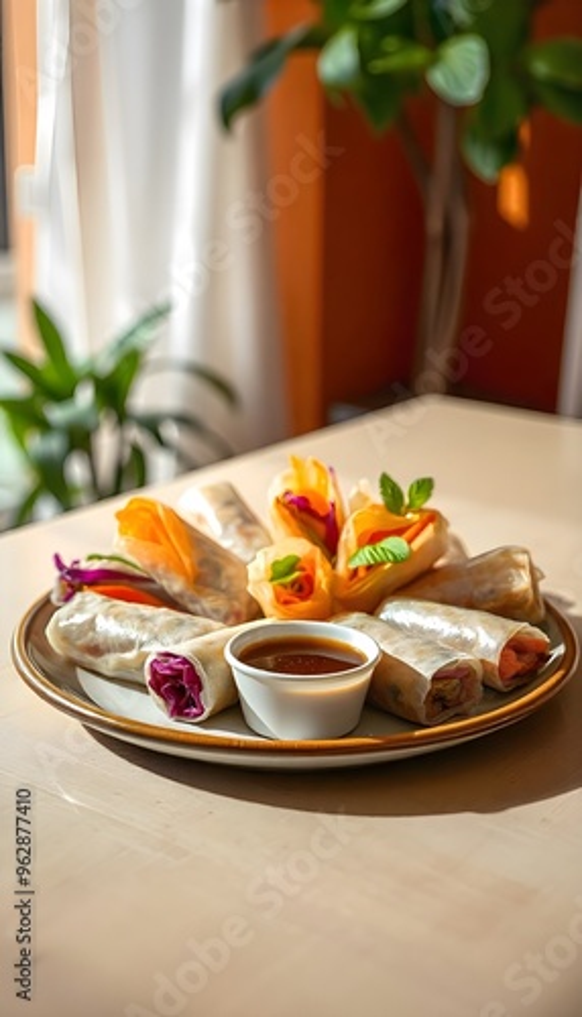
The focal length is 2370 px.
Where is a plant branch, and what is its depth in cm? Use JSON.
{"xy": [414, 153], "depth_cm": 247.9}
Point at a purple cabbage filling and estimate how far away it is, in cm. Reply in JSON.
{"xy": [176, 686], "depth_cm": 115.1}
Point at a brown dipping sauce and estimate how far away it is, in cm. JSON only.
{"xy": [302, 655], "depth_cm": 116.5}
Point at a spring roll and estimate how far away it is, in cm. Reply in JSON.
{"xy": [119, 633], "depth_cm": 119.1}
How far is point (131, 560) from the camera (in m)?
1.254
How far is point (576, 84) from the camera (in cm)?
220.2
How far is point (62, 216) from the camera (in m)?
2.438
